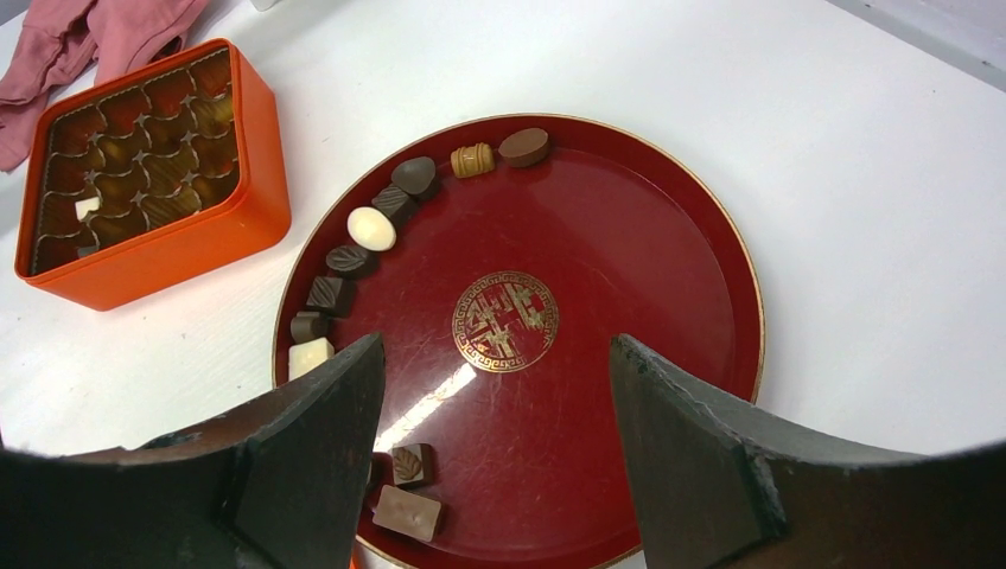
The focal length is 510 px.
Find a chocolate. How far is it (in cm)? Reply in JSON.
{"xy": [350, 260], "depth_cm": 36.1}
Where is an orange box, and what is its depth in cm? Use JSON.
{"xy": [158, 148], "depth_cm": 42.4}
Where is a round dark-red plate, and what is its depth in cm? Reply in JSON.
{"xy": [578, 249], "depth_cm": 34.5}
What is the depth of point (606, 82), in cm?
40.4
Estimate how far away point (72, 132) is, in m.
0.439
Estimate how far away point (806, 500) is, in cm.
5.3
